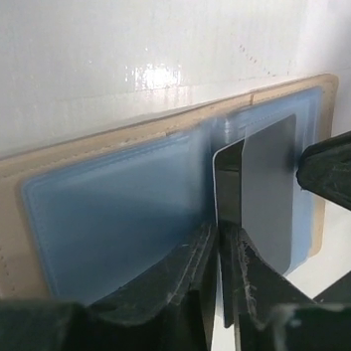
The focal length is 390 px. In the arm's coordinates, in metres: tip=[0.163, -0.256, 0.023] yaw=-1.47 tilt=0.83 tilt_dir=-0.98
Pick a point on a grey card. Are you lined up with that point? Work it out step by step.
Grey card: at (265, 185)
Spot straight below the gripper: (222, 231)
Error right in the image ≈ 0.033 m
Error up in the image ≈ 0.003 m
Image right, in the arm's axes = (cos(yaw), sin(yaw)) = (cos(-1.47), sin(-1.47)) = (0.101, -0.995)
Image up, in the arm's axes = (-sin(yaw), cos(yaw)) = (0.995, 0.101)
Move = error right · image right + error up · image up = 0.033 · (0.101, -0.995) + 0.003 · (0.995, 0.101) = (0.006, -0.033) m
Goal = tip + move = (0.163, -0.256) + (0.006, -0.033) = (0.169, -0.289) m
Distance to move = √(0.006² + (-0.033)²) = 0.034 m
Lined up (within 0.02 m)? 0.034 ≥ 0.02, so no
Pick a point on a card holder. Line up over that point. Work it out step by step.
Card holder: at (110, 205)
Spot straight below the gripper: (222, 231)
Error right in the image ≈ -0.036 m
Error up in the image ≈ 0.022 m
Image right, in the arm's axes = (cos(yaw), sin(yaw)) = (cos(-1.47), sin(-1.47)) = (0.101, -0.995)
Image up, in the arm's axes = (-sin(yaw), cos(yaw)) = (0.995, 0.101)
Move = error right · image right + error up · image up = -0.036 · (0.101, -0.995) + 0.022 · (0.995, 0.101) = (0.018, 0.038) m
Goal = tip + move = (0.163, -0.256) + (0.018, 0.038) = (0.181, -0.218) m
Distance to move = √(0.018² + 0.038²) = 0.042 m
Lined up before the move (within 0.02 m)? 0.042 ≥ 0.02, so no
